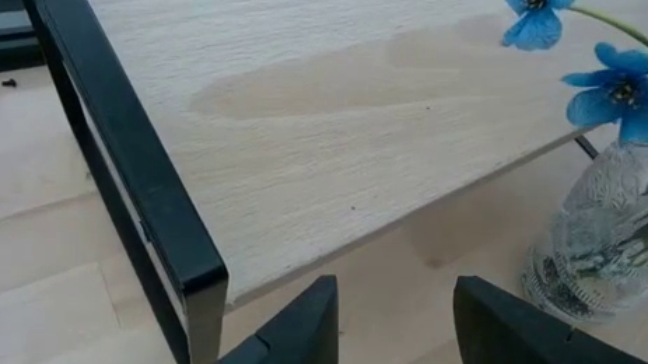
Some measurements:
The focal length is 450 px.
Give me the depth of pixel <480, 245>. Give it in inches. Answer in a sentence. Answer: Along the camera's viewing axis, pixel <480, 245> is 13.3 inches out.
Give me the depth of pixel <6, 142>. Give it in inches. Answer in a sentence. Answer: Along the camera's viewing axis, pixel <6, 142> is 11.9 inches out.
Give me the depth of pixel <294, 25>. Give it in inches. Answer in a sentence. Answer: Along the camera's viewing axis, pixel <294, 25> is 7.8 inches out.
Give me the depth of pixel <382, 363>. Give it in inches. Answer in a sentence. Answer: Along the camera's viewing axis, pixel <382, 363> is 10.8 inches out.
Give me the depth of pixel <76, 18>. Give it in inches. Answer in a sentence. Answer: Along the camera's viewing axis, pixel <76, 18> is 5.2 inches out.
